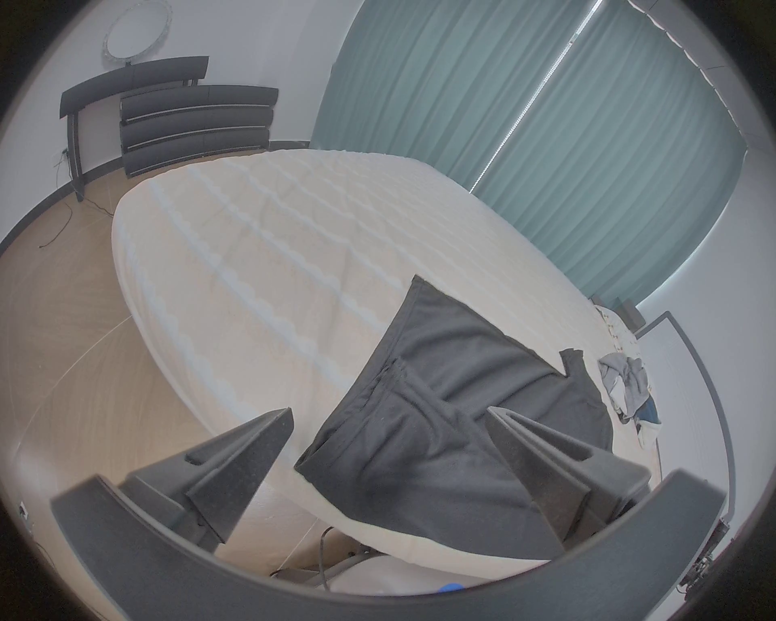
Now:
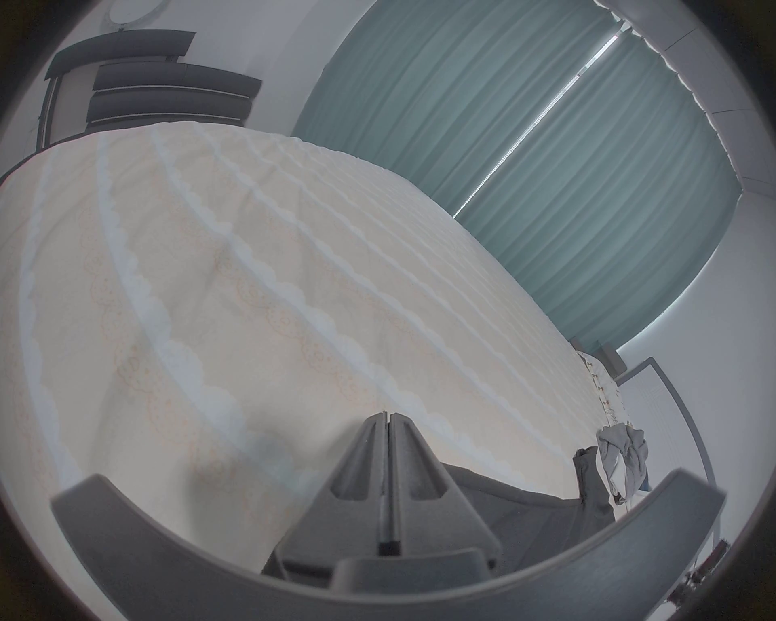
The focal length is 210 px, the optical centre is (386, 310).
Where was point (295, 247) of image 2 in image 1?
[380, 222]
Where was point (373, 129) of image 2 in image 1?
[388, 118]
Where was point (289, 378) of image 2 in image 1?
[395, 264]
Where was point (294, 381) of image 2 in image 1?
[397, 265]
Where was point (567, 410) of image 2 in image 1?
[558, 326]
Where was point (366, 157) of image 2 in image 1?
[385, 144]
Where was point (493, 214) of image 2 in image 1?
[507, 183]
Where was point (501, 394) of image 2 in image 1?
[491, 293]
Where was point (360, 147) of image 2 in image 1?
[378, 135]
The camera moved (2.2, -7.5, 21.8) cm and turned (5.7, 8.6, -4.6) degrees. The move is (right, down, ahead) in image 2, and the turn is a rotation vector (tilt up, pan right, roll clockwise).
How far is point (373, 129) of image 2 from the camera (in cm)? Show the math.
Match in image 1: (388, 118)
Lens distortion: too large to triangulate
Estimated depth ≈ 126.4 cm
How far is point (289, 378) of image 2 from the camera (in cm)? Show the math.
Match in image 1: (395, 264)
Lens distortion: too large to triangulate
Estimated depth ≈ 10.2 cm
